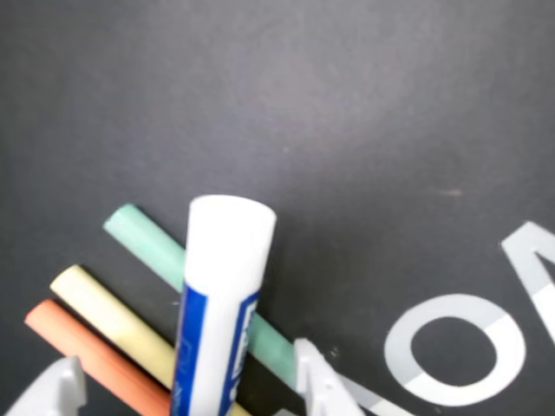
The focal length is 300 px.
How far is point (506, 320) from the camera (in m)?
0.085
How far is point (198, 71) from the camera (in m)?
0.077
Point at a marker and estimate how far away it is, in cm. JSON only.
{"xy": [222, 278], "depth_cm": 6.2}
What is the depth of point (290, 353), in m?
0.089
